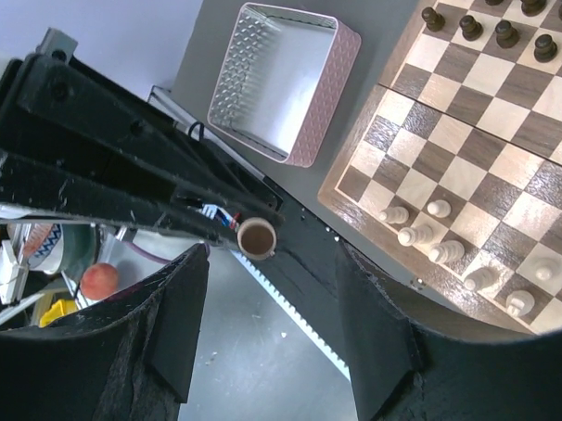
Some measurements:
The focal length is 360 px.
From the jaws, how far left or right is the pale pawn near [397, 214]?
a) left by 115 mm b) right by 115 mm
b) right by 115 mm
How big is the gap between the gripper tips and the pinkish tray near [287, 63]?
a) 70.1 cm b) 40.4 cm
b) 40.4 cm
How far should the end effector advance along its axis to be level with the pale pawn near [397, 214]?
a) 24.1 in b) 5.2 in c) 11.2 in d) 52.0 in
b) 5.2 in
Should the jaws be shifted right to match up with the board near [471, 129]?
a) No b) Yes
b) Yes
